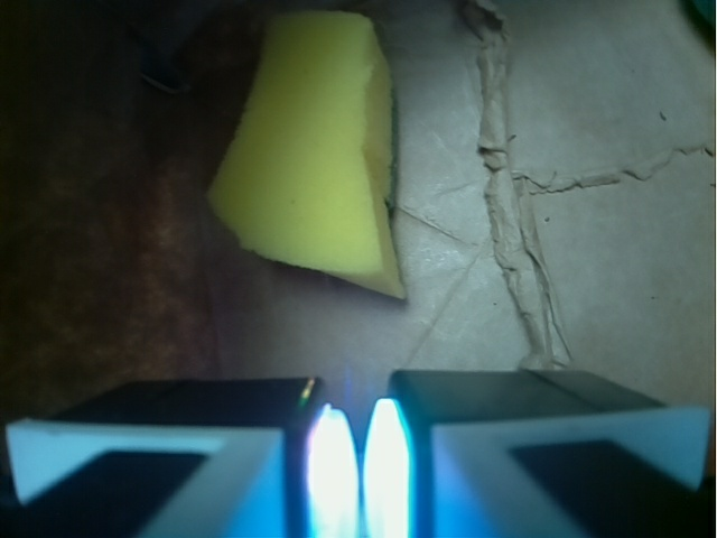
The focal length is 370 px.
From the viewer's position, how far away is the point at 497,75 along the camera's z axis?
3.70 inches

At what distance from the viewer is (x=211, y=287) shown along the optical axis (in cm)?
11.2

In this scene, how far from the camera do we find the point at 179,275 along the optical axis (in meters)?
0.11

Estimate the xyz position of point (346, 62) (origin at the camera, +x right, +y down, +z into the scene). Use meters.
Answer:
(0.001, -0.047, 0.080)

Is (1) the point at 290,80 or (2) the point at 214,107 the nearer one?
(1) the point at 290,80

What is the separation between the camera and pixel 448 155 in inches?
3.81

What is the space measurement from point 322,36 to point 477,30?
4.5 cm

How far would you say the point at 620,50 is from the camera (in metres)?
0.09

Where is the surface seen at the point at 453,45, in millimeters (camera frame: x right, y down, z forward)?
(30, -62, 97)

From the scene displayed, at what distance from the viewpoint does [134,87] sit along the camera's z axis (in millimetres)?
101

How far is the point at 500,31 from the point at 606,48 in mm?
28

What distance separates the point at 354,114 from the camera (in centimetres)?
8.0

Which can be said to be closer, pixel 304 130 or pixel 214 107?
pixel 304 130

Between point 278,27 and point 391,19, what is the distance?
0.117 ft

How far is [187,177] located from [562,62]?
110 millimetres

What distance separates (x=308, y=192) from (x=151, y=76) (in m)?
0.07

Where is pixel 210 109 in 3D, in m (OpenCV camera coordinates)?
(-0.042, -0.053, 0.116)

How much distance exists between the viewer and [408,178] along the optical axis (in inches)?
3.90

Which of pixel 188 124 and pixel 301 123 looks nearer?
pixel 301 123

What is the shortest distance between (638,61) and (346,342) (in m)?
0.10

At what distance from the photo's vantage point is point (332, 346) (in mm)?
101
